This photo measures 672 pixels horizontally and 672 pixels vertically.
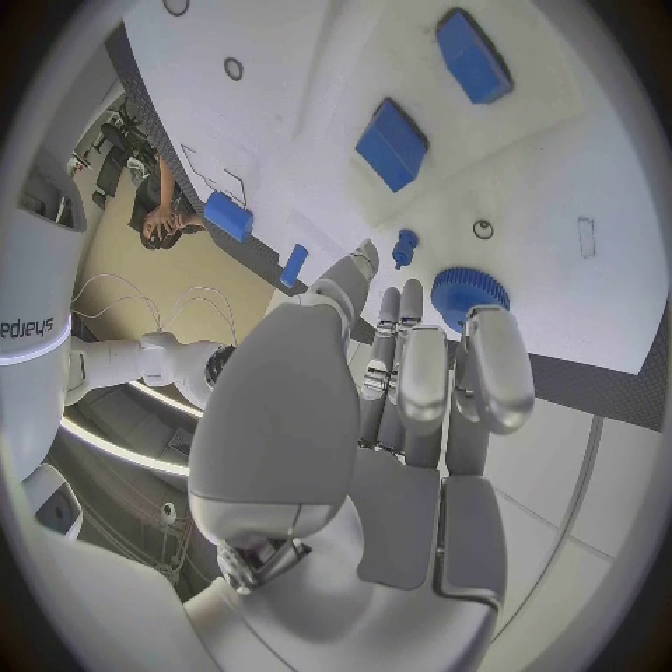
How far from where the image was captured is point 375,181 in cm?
8.8

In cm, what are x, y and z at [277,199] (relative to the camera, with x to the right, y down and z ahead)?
(-5.8, -10.4, 15.6)

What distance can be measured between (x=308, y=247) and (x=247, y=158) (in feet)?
0.303

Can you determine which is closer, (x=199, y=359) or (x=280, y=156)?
(x=280, y=156)

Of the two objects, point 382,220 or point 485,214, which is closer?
point 485,214

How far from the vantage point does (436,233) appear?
9.9 centimetres

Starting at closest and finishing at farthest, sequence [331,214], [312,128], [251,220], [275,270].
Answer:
1. [312,128]
2. [331,214]
3. [251,220]
4. [275,270]

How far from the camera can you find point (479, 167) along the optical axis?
0.174ft

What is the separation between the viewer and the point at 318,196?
126 mm

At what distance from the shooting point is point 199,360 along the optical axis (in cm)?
30.0

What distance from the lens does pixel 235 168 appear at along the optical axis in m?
0.111

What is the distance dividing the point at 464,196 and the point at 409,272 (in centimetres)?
8.0

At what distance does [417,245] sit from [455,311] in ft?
0.147

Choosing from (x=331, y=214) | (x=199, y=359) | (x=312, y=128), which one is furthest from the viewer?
(x=199, y=359)

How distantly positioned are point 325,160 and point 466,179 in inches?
2.97

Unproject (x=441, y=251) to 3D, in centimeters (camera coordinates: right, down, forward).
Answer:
(6.6, -4.5, 10.9)

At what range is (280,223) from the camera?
19.8 centimetres

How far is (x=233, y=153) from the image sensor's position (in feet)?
0.347

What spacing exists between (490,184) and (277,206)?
177 mm

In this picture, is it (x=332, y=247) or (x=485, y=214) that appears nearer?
(x=485, y=214)

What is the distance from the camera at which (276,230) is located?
0.220 metres

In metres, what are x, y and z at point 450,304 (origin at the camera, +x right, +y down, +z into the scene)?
(0.078, -0.019, 0.120)

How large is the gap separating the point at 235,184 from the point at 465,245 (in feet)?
0.562
